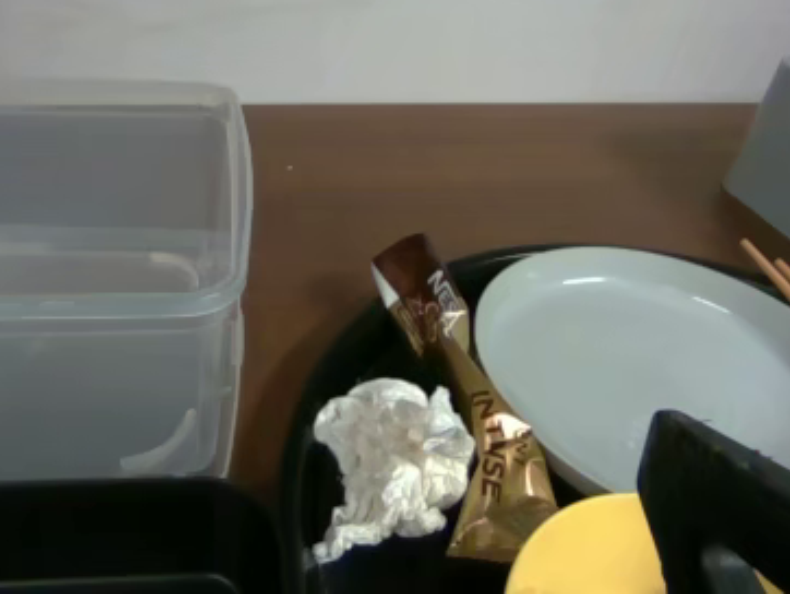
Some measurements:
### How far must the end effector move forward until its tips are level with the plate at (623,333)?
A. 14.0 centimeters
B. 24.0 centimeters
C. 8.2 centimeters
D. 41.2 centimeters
B

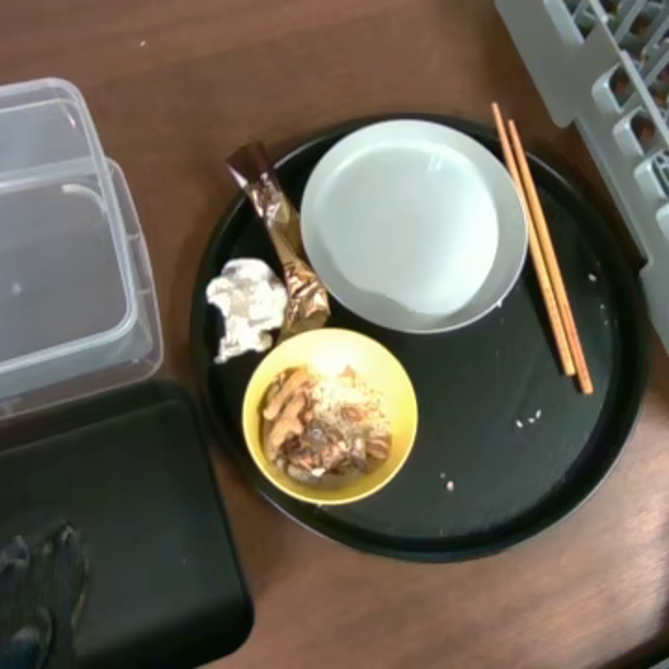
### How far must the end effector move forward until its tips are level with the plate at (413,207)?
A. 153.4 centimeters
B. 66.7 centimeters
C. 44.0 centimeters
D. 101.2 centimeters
C

